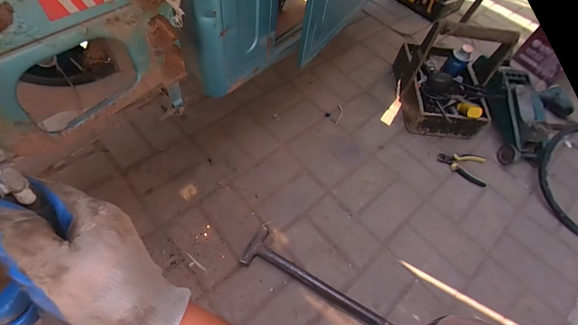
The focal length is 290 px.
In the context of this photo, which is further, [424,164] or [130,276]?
[424,164]

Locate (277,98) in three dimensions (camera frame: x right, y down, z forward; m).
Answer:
(-0.037, -0.212, 0.946)

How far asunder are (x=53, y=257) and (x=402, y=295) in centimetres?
68.9

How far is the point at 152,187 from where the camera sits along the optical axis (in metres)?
0.75

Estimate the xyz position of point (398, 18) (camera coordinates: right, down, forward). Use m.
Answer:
(0.466, -0.617, 1.221)

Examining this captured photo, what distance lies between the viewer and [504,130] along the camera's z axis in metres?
0.84

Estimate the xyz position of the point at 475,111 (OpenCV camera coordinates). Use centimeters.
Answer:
(50.5, -13.8, 77.3)

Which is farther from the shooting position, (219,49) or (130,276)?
(219,49)

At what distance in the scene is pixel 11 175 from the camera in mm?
188

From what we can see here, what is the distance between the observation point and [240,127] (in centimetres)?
87.3

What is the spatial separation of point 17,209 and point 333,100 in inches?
34.42

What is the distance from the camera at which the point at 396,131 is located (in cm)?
90.5

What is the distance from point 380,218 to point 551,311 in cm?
43.3

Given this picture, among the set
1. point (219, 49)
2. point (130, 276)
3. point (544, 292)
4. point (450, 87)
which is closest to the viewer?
point (130, 276)

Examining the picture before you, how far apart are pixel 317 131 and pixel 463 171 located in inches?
17.20

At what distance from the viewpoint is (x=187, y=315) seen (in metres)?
0.22

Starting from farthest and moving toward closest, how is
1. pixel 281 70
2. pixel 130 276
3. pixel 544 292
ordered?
pixel 281 70 → pixel 544 292 → pixel 130 276

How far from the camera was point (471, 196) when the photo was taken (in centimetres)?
80.0

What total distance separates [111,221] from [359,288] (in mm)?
598

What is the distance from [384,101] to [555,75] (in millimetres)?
619

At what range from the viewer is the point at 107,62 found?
1.901 feet

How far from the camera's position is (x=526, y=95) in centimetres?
83.1

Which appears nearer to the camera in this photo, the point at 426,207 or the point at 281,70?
the point at 426,207
